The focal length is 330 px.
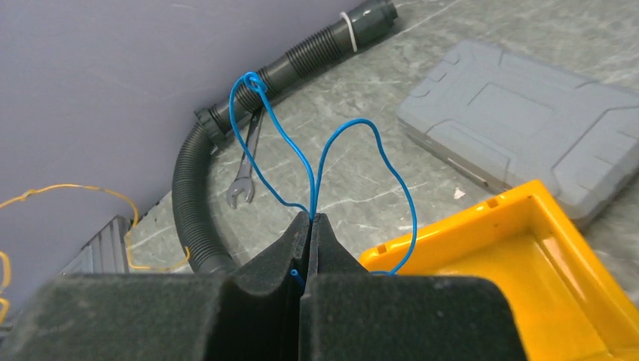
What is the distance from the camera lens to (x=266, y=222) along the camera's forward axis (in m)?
0.426

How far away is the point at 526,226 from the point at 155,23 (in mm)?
490

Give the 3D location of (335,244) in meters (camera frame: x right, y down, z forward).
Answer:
(0.003, 0.020, 0.102)

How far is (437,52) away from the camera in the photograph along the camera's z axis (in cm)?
41.7

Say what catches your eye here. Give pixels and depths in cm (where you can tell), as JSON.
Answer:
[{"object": "wrench", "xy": [243, 184], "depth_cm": 46.8}, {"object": "blue cable", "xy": [354, 122]}]

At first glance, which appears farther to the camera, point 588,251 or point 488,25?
point 488,25

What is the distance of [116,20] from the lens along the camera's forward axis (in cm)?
40.6

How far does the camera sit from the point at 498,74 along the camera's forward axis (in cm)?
31.0

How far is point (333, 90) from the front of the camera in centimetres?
47.4

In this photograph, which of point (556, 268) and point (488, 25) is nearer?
point (556, 268)

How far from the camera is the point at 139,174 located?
556mm

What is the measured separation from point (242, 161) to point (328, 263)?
1.402 ft

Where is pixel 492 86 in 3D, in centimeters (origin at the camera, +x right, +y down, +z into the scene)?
(15.8, -8.8, 30.8)

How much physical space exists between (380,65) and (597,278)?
1.144ft

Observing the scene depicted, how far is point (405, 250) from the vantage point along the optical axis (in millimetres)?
253

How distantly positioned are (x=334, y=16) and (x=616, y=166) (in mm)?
455

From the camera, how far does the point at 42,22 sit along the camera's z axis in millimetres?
374

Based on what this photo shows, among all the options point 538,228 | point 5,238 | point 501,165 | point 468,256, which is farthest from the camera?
point 5,238
